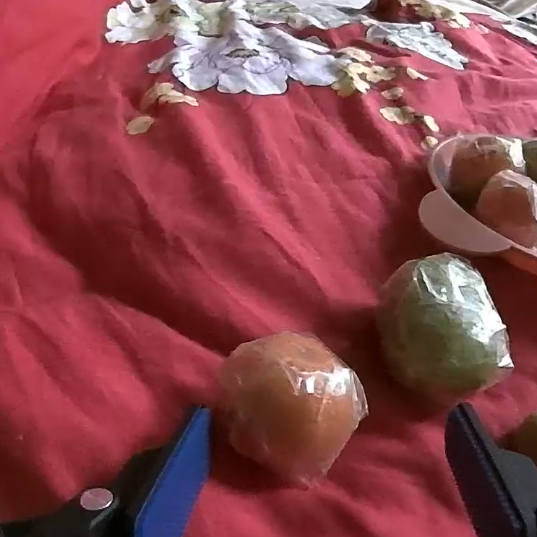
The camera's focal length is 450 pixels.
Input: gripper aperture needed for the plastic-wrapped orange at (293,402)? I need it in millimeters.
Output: Best guess: 40 millimeters.
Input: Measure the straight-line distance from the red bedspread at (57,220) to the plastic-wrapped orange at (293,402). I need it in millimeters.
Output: I'd say 143 millimeters.
